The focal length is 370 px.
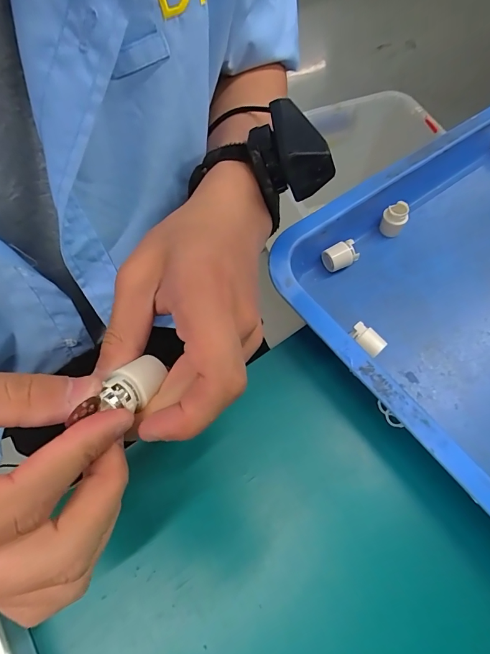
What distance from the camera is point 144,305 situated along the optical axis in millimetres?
177

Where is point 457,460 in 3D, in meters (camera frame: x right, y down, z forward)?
(0.127, 0.079, 0.223)

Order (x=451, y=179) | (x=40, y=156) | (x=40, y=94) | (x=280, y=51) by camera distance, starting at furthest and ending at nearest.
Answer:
(x=451, y=179) > (x=280, y=51) > (x=40, y=156) > (x=40, y=94)

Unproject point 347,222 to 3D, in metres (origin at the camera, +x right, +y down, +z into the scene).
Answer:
(0.088, -0.091, 0.324)

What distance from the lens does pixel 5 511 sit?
0.371ft

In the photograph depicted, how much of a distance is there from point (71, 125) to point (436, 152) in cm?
32.8

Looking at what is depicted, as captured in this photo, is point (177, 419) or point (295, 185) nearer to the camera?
point (177, 419)

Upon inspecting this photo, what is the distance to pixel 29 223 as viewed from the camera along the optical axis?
24.9 cm

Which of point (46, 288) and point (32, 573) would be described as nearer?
point (32, 573)

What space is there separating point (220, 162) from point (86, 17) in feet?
0.307

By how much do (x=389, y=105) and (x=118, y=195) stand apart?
113.3cm

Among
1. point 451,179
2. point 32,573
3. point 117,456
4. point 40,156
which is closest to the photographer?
point 32,573

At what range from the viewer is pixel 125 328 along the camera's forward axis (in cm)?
17.4

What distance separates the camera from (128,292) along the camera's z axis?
6.99 inches

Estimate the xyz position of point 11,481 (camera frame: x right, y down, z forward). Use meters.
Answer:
(-0.073, 0.048, 0.118)

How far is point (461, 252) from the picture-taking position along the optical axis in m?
0.353

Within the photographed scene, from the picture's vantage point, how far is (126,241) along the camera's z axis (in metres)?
0.270

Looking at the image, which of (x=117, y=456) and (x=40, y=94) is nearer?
(x=117, y=456)

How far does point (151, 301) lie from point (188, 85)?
0.449 feet

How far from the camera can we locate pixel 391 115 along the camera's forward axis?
108.7 cm

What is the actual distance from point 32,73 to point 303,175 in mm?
140

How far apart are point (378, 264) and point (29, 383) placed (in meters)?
0.295

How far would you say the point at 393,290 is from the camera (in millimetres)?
328
